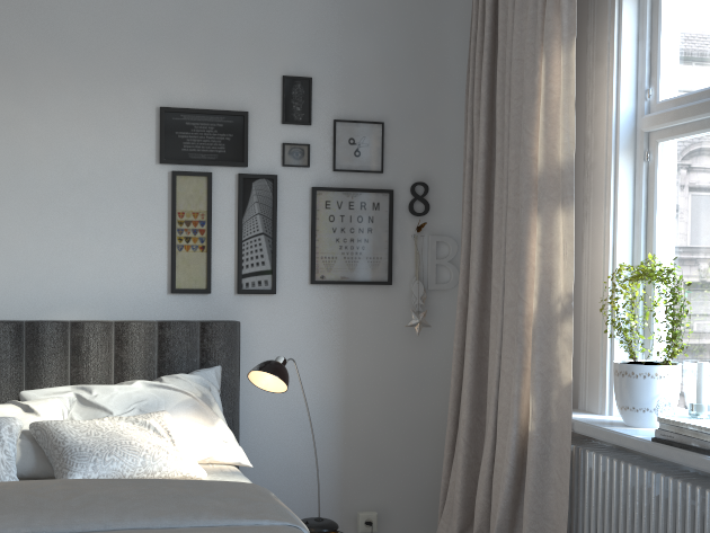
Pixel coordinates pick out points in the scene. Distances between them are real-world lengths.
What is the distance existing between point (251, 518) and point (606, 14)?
7.09 feet

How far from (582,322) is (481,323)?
17.0 inches

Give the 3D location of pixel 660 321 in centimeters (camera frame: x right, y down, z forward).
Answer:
(106, 19, 350)

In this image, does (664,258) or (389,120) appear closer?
(664,258)

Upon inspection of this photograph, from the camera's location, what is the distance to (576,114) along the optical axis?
3.85 metres

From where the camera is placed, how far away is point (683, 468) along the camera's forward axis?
315 cm

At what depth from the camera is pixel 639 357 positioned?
3544mm

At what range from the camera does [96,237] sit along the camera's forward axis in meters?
4.02

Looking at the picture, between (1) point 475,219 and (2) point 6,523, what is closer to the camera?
(2) point 6,523

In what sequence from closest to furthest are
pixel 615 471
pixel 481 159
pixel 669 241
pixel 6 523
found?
pixel 6 523 < pixel 615 471 < pixel 669 241 < pixel 481 159

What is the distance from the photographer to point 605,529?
3.30 meters

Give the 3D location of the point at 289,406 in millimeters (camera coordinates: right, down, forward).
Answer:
(-283, 599, 4250)

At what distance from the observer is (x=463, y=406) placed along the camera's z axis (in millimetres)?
3961

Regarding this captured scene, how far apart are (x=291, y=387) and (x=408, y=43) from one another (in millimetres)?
1579

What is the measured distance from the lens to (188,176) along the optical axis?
13.5 feet

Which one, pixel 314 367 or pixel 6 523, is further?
pixel 314 367

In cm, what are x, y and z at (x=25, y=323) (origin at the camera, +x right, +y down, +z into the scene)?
(-126, 22, 378)

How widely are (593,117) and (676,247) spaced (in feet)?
1.92

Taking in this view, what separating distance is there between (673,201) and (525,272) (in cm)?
55

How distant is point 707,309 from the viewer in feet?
10.7

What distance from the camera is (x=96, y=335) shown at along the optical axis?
386 cm

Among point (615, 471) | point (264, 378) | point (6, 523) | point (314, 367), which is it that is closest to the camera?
point (6, 523)

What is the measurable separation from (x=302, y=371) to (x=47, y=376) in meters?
1.07
